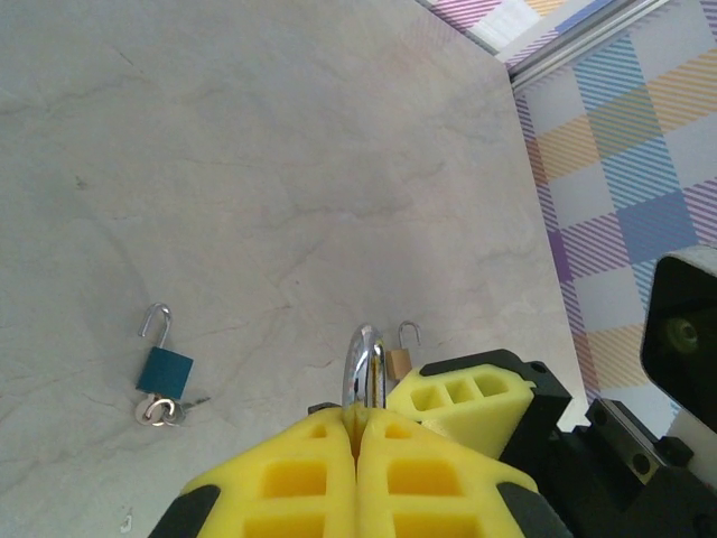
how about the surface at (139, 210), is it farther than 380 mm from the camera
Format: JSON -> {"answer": false}
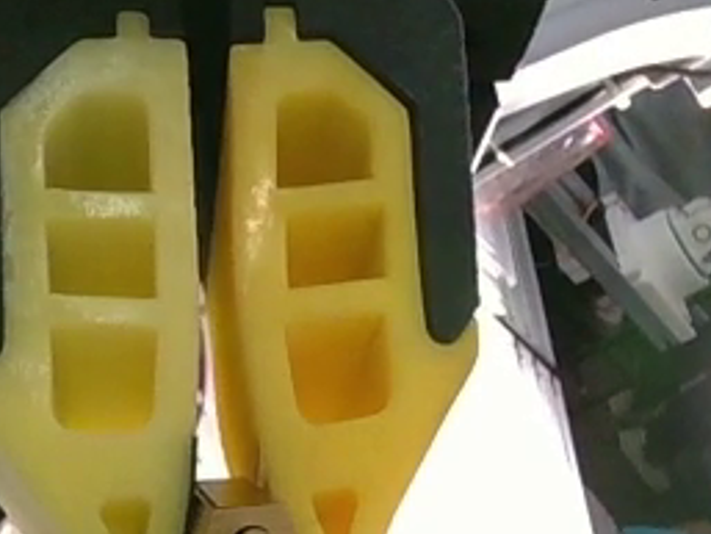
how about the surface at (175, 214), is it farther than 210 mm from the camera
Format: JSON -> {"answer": false}
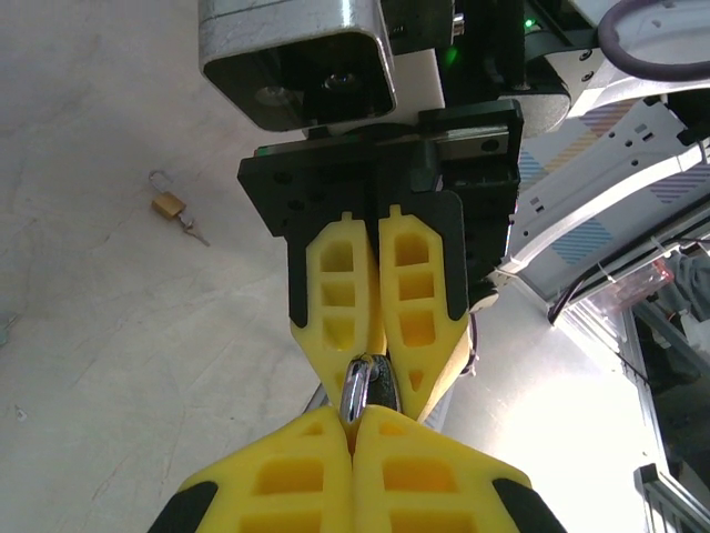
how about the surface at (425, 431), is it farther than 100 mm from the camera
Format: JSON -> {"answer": false}
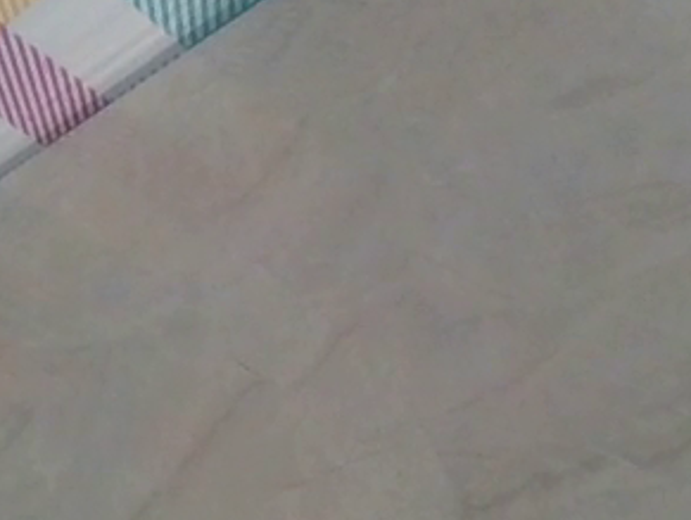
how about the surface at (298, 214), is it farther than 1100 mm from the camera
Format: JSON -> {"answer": false}
